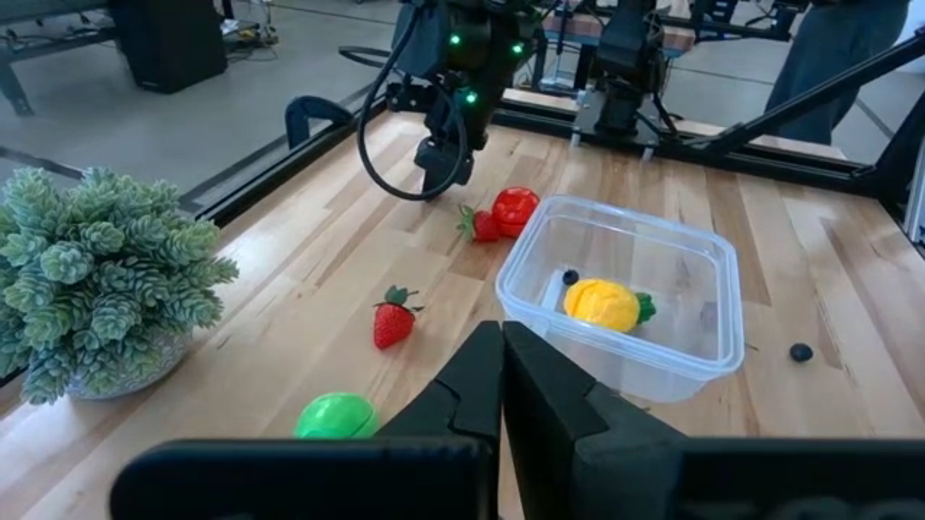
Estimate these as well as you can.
Suppose the bushy grey-green plant is dragged straight away from the strawberry seen at column 393, row 324. Which way does it move in the camera's view, left or right?
(A) left
(B) right
Answer: (A)
Sharing only one half of the picture, left or right, which half would mostly show the bushy grey-green plant?
(A) right
(B) left
Answer: (B)
If a point cloud filter discards everything beyond a cutoff distance, which of the red tomato seen at column 518, row 201 or the bushy grey-green plant could survive while the other is cut?
(A) the bushy grey-green plant
(B) the red tomato
Answer: (A)
If the two were slid sideways, each keeping its distance from the camera, until they overlapped in the picture, which of the bushy grey-green plant or the red tomato seen at column 518, row 201 would be on top?
(A) the red tomato
(B) the bushy grey-green plant
Answer: (B)
A caption banner slides in from one edge of the photo. From which edge, bottom or top, must it come to cover the strawberry seen at column 393, row 324 before the red tomato seen at column 518, row 201?
(A) top
(B) bottom
Answer: (B)
